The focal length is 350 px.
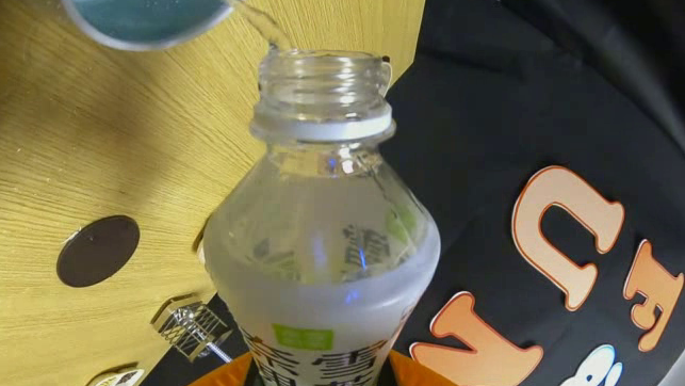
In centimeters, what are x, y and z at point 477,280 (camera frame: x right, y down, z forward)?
(28.9, 21.0, 68.0)

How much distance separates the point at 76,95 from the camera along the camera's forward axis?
17.1cm

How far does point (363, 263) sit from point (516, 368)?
2.610ft

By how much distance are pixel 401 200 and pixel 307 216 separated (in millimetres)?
24

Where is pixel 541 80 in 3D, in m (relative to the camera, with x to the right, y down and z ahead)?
(0.555, -0.362, 0.811)

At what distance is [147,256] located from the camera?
1.233ft

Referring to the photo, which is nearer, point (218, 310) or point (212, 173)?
point (212, 173)

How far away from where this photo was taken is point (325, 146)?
0.07 metres

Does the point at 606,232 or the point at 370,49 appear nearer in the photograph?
the point at 370,49

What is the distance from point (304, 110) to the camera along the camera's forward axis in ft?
0.23

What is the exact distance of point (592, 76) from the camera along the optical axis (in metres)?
0.81

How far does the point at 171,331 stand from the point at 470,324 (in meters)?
0.58

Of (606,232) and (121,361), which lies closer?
(121,361)

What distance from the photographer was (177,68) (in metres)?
0.23

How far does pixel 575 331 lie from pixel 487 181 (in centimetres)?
47.5

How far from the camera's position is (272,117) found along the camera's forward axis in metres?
0.07

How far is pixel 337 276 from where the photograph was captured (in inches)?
2.73
